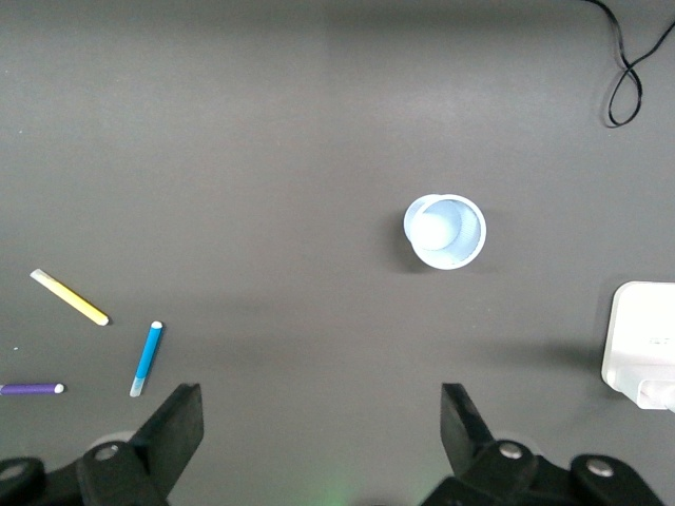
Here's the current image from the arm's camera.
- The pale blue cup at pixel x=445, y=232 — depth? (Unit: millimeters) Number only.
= 578
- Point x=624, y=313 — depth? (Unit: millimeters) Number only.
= 583
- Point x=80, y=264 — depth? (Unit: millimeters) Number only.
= 618
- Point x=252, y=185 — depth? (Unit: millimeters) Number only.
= 583
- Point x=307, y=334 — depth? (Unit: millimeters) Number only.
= 622
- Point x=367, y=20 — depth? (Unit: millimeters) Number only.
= 535
